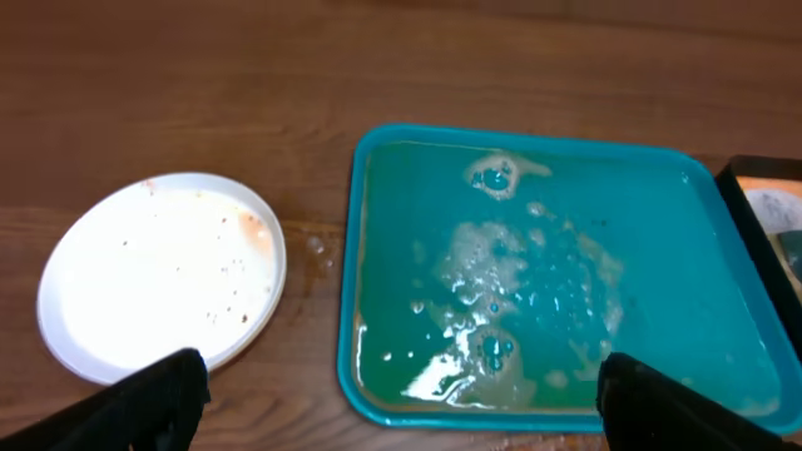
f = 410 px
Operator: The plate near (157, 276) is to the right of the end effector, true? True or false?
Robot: false
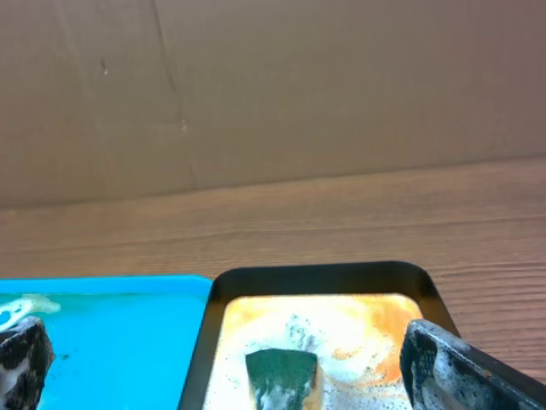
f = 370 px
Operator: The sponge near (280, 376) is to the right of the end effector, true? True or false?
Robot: true
